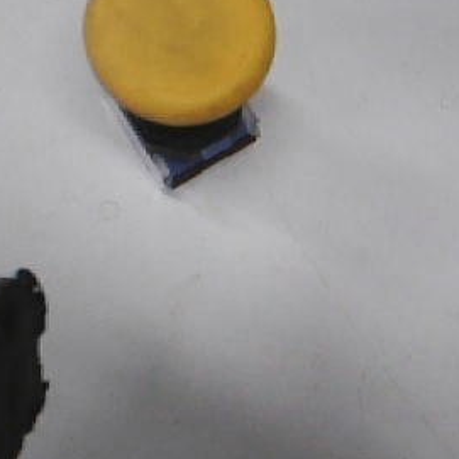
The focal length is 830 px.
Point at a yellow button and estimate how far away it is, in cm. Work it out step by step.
Location: (178, 14)
Opposite edges: (85, 33), (275, 33)
Apparent size = 275 - 85 = 190 px
Physical size ≈ 3.7 cm
Distance from the camera = focal length · physical size / apparent size = 830 · 3.7 / 190 = 16.2 cm
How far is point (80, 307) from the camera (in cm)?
22.0
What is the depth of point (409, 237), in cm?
24.2
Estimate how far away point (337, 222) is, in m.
0.239
